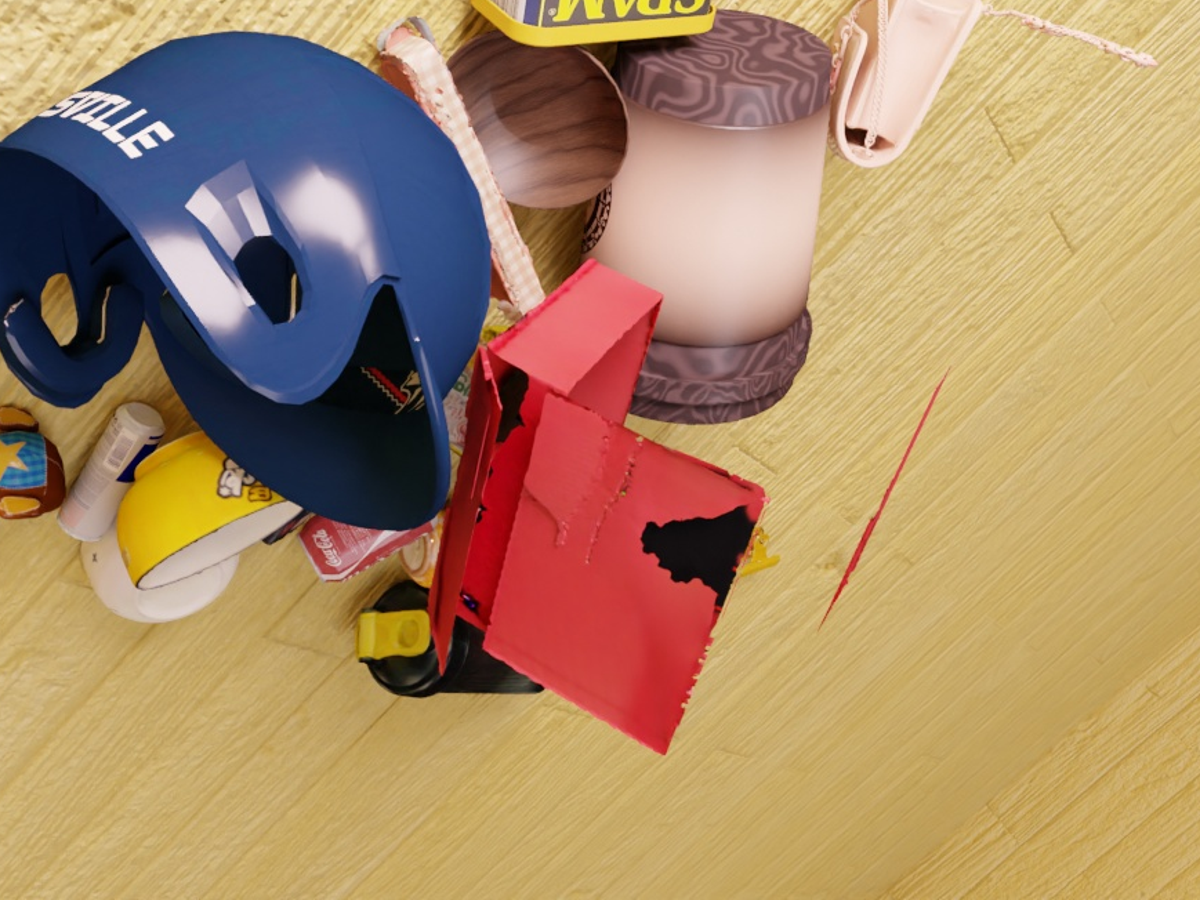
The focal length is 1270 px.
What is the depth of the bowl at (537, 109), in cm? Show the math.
Endpoints: (466, 112), (625, 113)
Real size ≈ 9.5 cm
Size in pixels = sqrt((625 - 466)^2 + (113 - 112)^2) = 159 px
Distance from the camera = focal length * real size / size in pixels = 1270 * 9.5 / 159 = 75.9 cm
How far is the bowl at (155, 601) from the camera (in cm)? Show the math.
Endpoints: (79, 544), (231, 580)
Real size ≈ 10.7 cm
Size in pixels = sqrt((231 - 79)^2 + (580 - 544)^2) = 156 px
Distance from the camera = focal length * real size / size in pixels = 1270 * 10.7 / 156 = 87.1 cm
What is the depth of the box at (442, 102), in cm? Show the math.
Endpoints: (390, 26), (535, 307)
Real size ≈ 18.3 cm
Size in pixels = sqrt((535 - 390)^2 + (307 - 26)^2) = 316 px
Distance from the camera = focal length * real size / size in pixels = 1270 * 18.3 / 316 = 73.5 cm
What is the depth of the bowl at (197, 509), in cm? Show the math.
Endpoints: (131, 581), (296, 504)
Real size ≈ 11.3 cm
Size in pixels = sqrt((296 - 131)^2 + (581 - 504)^2) = 182 px
Distance from the camera = focal length * real size / size in pixels = 1270 * 11.3 / 182 = 78.9 cm
